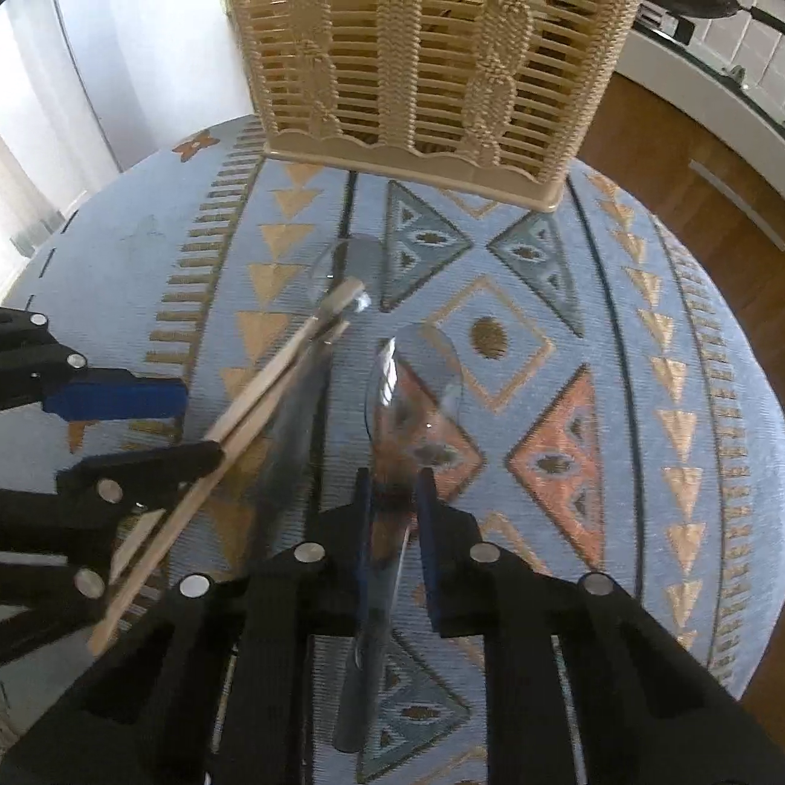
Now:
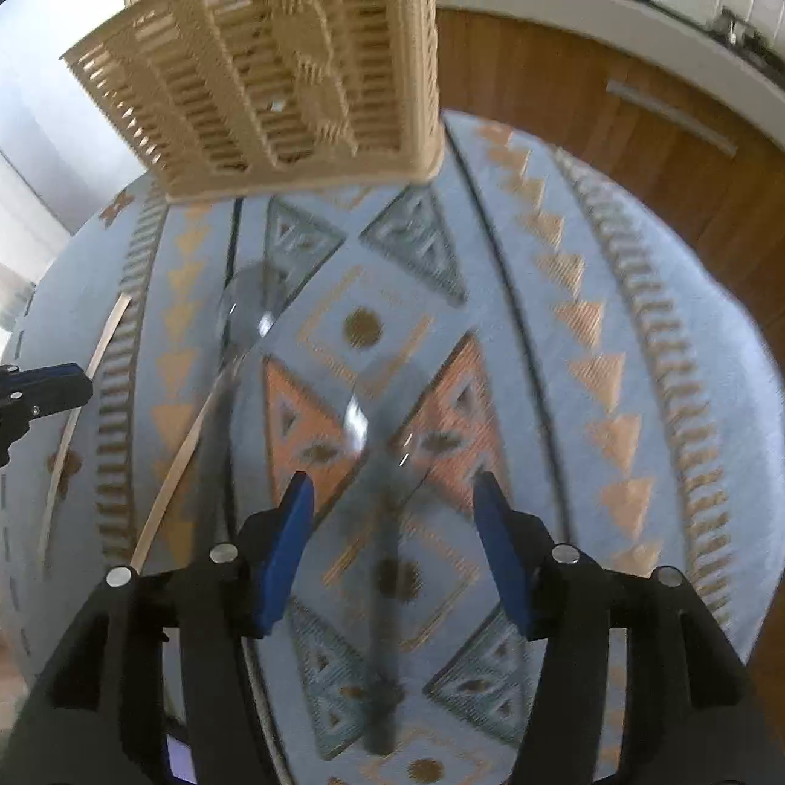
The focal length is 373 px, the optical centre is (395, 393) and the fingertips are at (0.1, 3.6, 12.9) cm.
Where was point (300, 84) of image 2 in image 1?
[477, 78]
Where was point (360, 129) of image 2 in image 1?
[506, 143]
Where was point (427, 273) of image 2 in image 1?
[549, 300]
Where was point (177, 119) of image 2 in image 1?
[325, 66]
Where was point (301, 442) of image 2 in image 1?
[413, 440]
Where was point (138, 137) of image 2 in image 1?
[265, 71]
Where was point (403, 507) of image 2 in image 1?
[511, 524]
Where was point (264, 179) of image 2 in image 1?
[389, 159]
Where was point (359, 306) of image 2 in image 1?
[486, 315]
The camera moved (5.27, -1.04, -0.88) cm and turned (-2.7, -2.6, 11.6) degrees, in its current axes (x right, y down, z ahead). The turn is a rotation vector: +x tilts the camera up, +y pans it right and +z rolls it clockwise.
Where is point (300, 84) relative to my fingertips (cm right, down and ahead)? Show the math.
Match in image 1: (477, 78)
Lens distortion: too large to triangulate
Depth ≈ 11.7 cm
Right of the camera ≈ -4.2 cm
Down from the camera ≈ -13.5 cm
From the fingertips = (right, down, depth) − fingertips = (-4.2, -13.5, 11.7) − (0.1, 3.6, 12.9) = (-4.3, -17.1, -1.2) cm
Is that point where the fingertips would close? no
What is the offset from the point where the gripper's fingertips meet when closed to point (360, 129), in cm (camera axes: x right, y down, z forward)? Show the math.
Match in image 1: (506, 143)
Lens distortion: too large to triangulate
Depth ≈ 14.5 cm
Right of the camera ≈ -1.7 cm
Down from the camera ≈ -12.6 cm
From the fingertips = (right, down, depth) − fingertips = (-1.7, -12.6, 14.5) − (0.1, 3.6, 12.9) = (-1.8, -16.2, 1.6) cm
Is that point where the fingertips would close? no
